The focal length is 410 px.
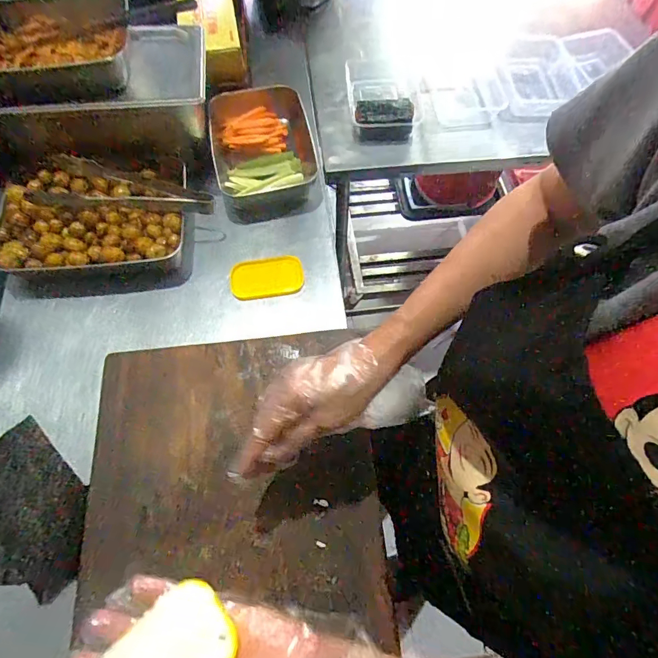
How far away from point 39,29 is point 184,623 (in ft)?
2.424

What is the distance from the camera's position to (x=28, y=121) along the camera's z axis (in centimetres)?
57.3

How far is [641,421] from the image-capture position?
18.5 centimetres

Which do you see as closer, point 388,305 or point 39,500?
point 39,500

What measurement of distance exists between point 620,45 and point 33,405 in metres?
1.157

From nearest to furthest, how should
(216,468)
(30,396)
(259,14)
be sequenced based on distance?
(216,468)
(30,396)
(259,14)

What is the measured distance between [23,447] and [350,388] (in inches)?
16.83

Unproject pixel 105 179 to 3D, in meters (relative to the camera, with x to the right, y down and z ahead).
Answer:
(-0.326, -0.219, 0.607)

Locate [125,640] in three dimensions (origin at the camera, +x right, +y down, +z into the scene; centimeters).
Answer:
(-12.7, 19.4, 25.9)

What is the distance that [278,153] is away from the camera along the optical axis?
0.696 m

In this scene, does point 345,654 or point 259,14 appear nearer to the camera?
point 345,654

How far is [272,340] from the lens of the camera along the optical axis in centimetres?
51.1

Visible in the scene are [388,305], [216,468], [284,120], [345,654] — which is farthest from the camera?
[388,305]

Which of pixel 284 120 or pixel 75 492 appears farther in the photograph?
pixel 284 120

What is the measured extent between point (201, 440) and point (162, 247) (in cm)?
27.7

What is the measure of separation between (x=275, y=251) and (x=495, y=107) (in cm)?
46.8

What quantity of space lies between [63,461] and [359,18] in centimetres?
107.4

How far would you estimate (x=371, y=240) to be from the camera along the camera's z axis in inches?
67.42

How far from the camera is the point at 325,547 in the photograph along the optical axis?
0.415 m

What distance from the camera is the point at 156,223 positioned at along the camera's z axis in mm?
617

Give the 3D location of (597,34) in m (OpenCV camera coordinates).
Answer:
(0.504, -0.554, 0.779)

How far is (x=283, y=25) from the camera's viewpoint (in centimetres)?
98.6

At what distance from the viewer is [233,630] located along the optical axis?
25.8 centimetres
